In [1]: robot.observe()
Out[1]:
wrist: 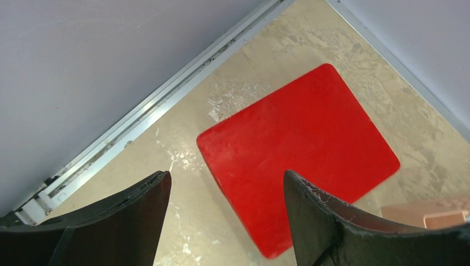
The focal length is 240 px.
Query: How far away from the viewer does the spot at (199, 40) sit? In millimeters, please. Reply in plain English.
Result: Somewhere near 429mm.
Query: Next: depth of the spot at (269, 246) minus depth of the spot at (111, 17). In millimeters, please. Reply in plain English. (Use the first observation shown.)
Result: by 69mm
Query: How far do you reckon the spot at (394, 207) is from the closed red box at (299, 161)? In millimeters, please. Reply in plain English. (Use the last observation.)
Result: The distance is about 202mm.
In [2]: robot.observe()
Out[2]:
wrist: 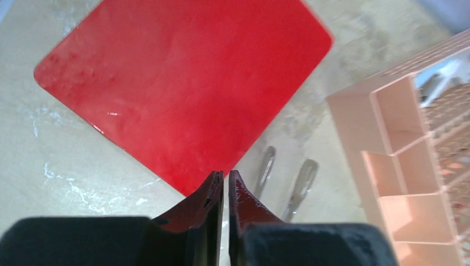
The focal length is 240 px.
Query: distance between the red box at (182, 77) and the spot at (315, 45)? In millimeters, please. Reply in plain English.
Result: Straight line: 153mm.
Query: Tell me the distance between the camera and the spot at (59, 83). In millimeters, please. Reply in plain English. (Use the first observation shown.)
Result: Around 275mm.
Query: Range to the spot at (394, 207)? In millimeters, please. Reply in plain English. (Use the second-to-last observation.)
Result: Roughly 401mm from the viewpoint.
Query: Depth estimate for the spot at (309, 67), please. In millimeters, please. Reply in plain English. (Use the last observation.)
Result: 271mm or so.
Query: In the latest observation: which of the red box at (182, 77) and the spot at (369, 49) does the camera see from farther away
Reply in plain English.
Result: I'd go with the spot at (369, 49).
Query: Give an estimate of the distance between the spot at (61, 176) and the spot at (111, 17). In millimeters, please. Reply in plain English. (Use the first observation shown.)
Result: It's about 292mm.
